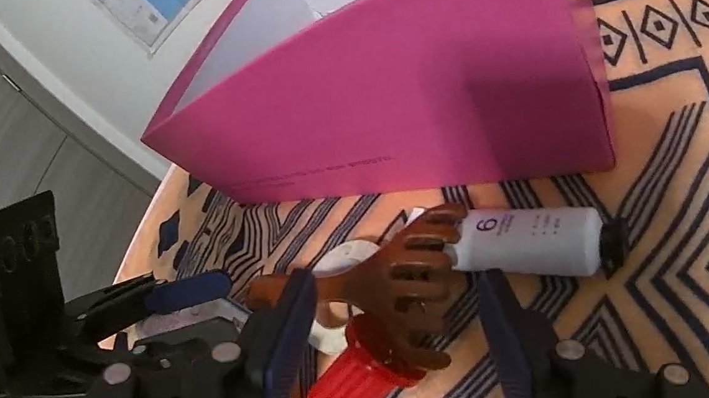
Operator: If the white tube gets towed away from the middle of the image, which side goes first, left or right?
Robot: Right.
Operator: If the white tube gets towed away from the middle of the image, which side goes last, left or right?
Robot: Left.
